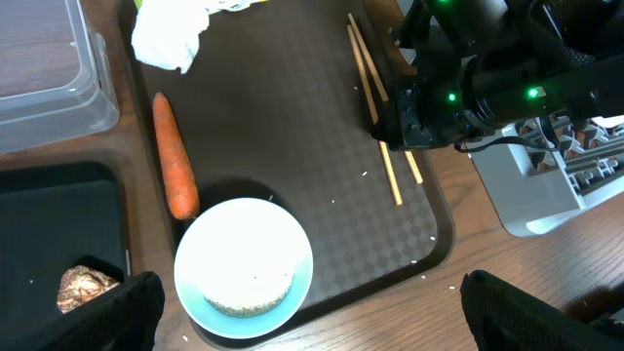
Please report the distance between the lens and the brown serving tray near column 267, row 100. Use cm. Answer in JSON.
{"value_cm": 36.8}
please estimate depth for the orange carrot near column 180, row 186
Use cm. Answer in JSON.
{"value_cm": 30.1}
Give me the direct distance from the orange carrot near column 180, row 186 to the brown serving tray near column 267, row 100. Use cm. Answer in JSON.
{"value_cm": 13.9}
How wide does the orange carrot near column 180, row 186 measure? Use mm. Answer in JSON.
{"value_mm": 24}
